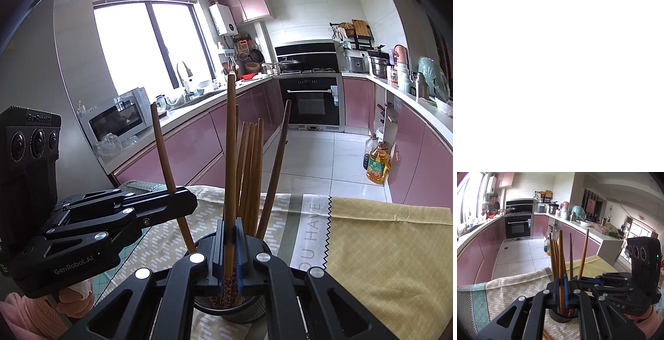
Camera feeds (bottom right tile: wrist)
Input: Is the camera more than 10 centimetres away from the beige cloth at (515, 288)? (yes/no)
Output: Yes.
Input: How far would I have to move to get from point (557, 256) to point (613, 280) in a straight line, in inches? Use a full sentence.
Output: Point (557, 256) and point (613, 280) sit about 4.8 inches from each other.
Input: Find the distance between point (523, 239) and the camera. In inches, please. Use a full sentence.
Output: Point (523, 239) lies at roughly 82.8 inches from the camera.
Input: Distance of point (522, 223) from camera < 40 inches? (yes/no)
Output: No.
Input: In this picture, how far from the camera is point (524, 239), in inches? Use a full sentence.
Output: Point (524, 239) has a depth from the camera of 83.4 inches.
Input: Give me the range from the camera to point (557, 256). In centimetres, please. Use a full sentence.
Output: The camera sees point (557, 256) at a depth of 16.1 centimetres.
